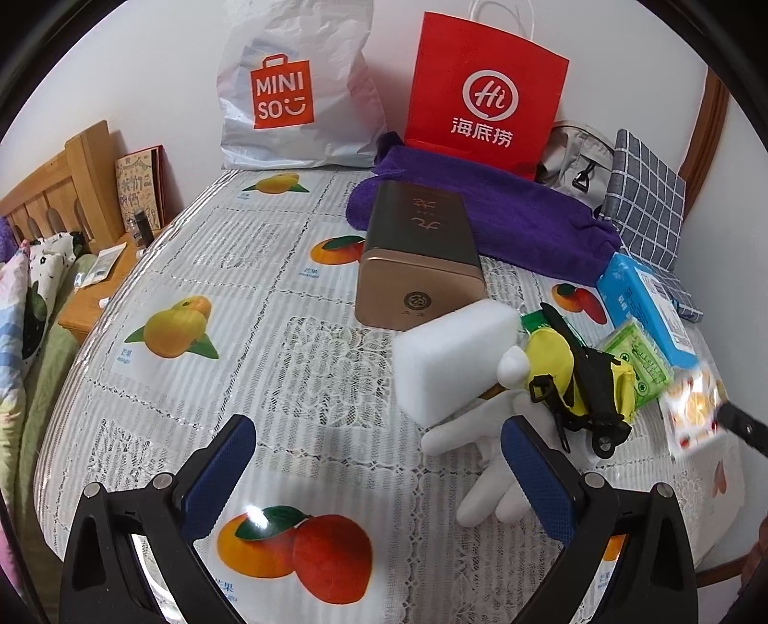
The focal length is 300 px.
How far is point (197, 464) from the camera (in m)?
0.070
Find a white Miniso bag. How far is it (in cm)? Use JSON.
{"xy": [300, 100], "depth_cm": 26.5}
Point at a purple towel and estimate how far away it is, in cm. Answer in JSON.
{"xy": [529, 226], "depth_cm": 34.9}
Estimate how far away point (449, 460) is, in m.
0.160
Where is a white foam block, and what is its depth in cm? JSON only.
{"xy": [446, 360], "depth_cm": 14.8}
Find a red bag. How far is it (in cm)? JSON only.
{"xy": [486, 91], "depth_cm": 29.6}
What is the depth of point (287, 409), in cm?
16.8
